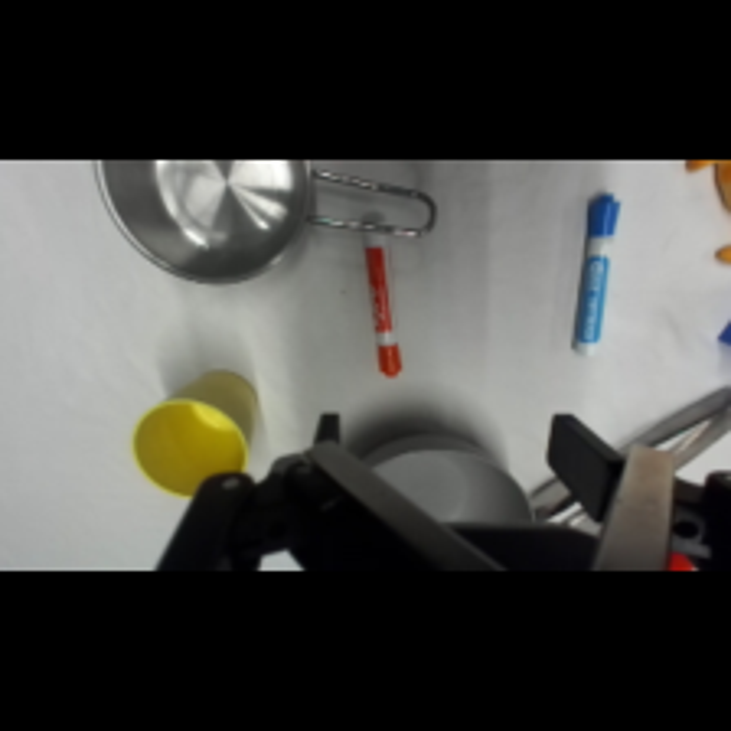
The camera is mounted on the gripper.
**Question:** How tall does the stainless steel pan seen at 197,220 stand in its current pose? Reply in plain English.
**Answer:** It's 0.053 metres tall.

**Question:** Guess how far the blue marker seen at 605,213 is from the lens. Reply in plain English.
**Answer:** Estimated at 0.296 metres.

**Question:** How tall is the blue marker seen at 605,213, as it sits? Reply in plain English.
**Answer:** I'd say 0.016 metres.

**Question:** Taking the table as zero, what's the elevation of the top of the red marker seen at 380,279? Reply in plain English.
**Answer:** Its top is 0.019 metres up.

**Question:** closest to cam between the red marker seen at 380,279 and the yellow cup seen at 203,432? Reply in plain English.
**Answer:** The red marker.

